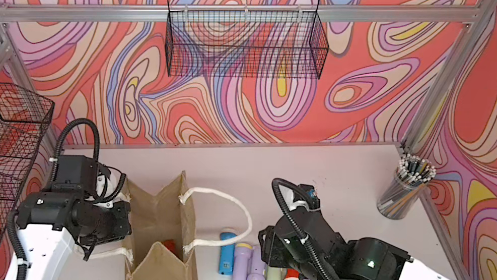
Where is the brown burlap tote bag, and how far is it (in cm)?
(161, 272), 78.1 cm
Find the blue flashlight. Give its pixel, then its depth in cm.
(226, 262), 93.3 cm
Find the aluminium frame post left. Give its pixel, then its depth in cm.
(9, 39), 94.6 cm
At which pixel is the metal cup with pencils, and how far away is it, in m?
(412, 174), 0.919 m
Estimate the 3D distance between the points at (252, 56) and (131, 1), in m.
0.347
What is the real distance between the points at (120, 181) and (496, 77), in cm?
87.9
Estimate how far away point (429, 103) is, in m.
1.126
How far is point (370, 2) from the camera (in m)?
0.909
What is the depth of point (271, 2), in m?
0.919
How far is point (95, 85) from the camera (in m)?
1.088
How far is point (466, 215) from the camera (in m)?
0.988
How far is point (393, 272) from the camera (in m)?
0.483
